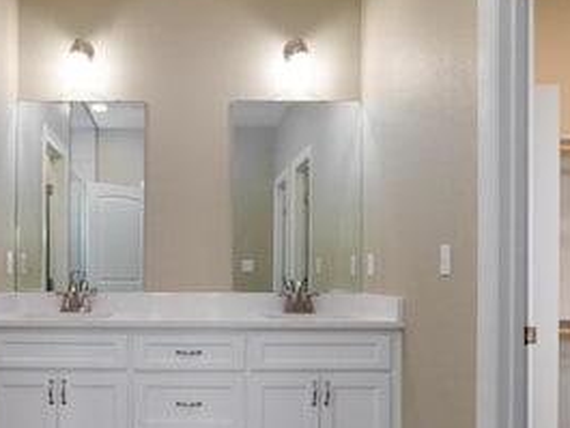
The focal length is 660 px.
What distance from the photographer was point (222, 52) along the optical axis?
145 inches

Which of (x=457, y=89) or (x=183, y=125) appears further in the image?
(x=183, y=125)

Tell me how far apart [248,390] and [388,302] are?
77cm

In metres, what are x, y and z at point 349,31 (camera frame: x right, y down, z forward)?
(0.32, -0.99, 3.80)

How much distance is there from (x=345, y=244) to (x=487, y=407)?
5.06 feet

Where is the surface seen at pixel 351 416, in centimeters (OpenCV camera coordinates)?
(29, 93, 305)

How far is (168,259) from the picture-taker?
11.7ft

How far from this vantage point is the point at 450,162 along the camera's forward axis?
2569mm

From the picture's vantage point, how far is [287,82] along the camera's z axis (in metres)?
3.74

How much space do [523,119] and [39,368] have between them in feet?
7.12

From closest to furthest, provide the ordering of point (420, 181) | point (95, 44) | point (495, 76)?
1. point (495, 76)
2. point (420, 181)
3. point (95, 44)

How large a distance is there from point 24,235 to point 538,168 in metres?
2.42

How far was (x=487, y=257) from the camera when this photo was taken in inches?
87.6

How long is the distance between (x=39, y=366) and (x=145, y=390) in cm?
49

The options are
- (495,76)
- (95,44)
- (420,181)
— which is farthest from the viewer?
(95,44)

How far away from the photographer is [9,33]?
3.33 meters

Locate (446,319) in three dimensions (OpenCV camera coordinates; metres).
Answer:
(0.58, 0.40, 2.57)

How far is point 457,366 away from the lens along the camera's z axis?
2461 mm

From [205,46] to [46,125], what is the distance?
97cm

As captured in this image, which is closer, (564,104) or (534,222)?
(534,222)

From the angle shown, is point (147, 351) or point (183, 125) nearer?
point (147, 351)

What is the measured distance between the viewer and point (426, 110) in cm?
282

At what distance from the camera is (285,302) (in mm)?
3563
